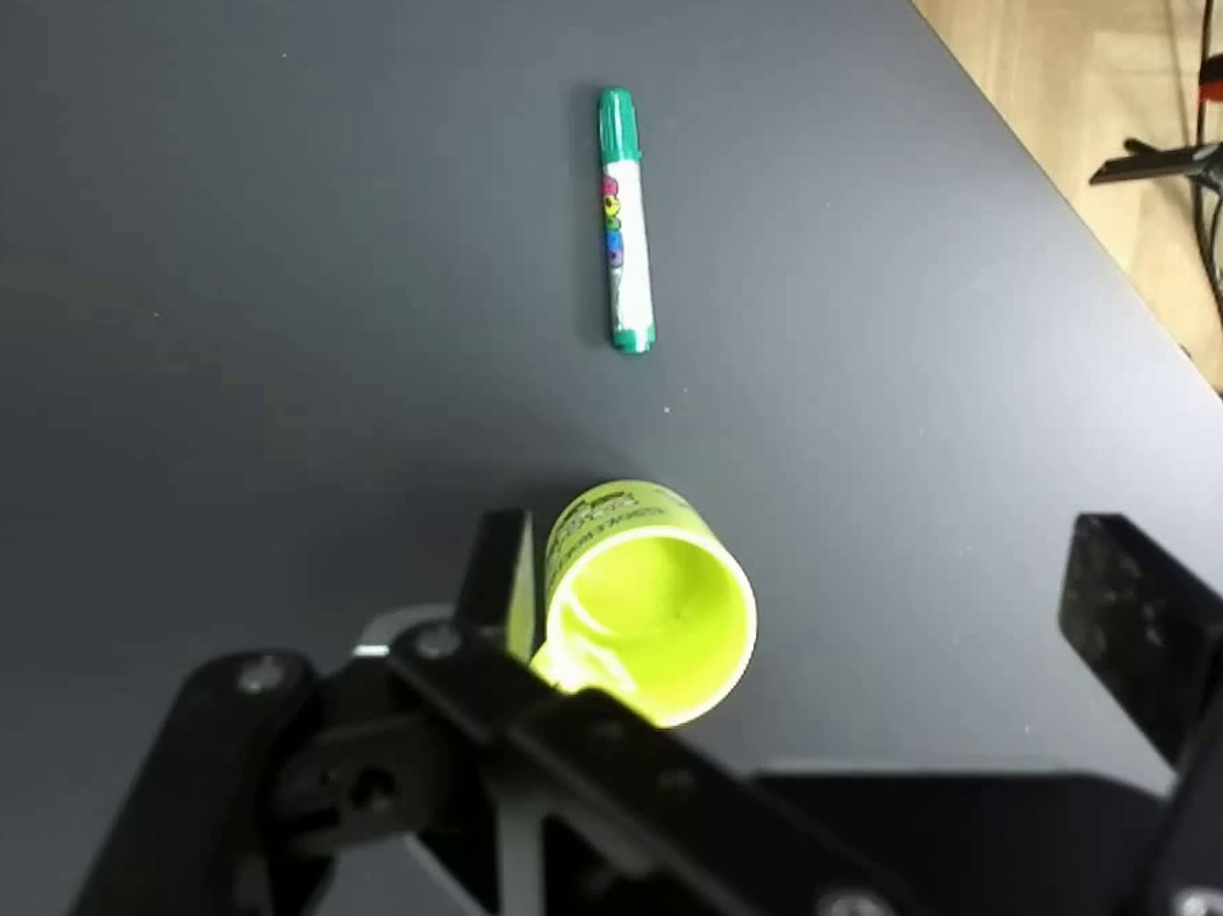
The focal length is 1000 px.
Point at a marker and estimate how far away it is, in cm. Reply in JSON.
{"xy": [621, 154], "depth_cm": 45.2}
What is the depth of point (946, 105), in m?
0.476
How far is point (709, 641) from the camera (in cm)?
44.6
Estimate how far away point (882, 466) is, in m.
0.504
